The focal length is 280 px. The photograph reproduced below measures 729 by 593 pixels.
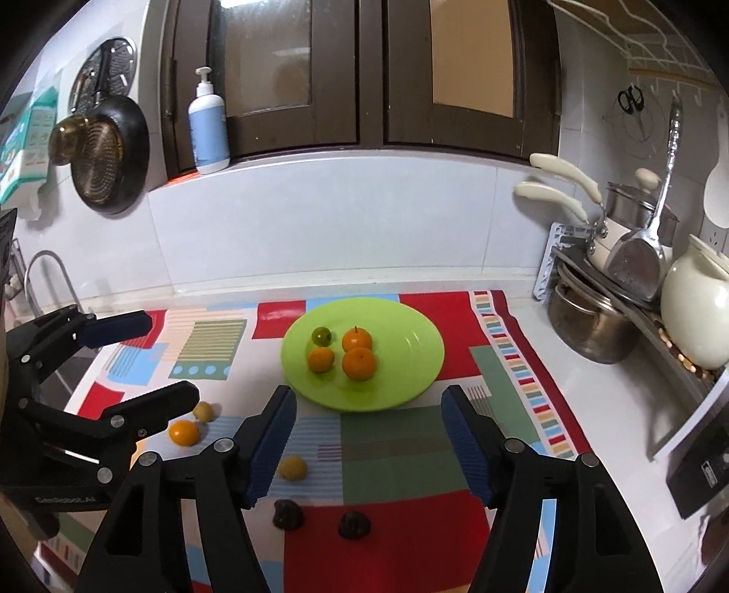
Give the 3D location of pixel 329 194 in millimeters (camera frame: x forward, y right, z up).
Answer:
(381, -57, 174)

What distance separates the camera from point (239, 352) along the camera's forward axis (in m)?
0.38

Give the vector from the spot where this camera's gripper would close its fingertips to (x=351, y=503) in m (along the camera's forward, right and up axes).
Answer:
(0.087, -0.017, -0.137)

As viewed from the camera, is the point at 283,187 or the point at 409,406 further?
the point at 283,187

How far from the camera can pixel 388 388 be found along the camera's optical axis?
0.32 meters

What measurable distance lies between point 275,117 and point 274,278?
0.28 m

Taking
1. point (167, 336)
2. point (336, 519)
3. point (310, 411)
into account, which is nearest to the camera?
point (336, 519)

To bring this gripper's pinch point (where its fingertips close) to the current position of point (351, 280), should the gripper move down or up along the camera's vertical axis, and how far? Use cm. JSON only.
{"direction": "up", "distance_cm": 9.1}

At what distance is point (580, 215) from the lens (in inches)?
12.63

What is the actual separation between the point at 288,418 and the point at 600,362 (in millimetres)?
473

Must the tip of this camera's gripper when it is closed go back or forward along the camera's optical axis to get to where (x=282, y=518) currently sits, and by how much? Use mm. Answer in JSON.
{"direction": "forward", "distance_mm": 53}

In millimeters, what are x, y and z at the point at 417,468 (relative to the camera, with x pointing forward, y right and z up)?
(245, 48, -152)

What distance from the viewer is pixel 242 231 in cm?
39.8

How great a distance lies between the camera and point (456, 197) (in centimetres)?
39.4

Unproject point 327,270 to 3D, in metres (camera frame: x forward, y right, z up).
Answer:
(0.454, -0.067, 0.071)

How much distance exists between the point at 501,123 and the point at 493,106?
37 mm

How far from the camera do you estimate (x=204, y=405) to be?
0.28 m

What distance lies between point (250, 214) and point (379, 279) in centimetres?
23.3

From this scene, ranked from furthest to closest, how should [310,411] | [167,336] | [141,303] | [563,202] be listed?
[141,303] → [167,336] → [563,202] → [310,411]

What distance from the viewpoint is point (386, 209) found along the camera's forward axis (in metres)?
0.40

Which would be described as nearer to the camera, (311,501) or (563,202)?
(311,501)

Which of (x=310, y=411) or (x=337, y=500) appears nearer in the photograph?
(x=337, y=500)

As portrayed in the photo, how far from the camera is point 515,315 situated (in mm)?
447

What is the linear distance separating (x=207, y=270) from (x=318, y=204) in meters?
0.23

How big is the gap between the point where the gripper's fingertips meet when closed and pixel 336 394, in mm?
192

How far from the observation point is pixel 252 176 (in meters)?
0.35

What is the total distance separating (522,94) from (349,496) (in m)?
0.65
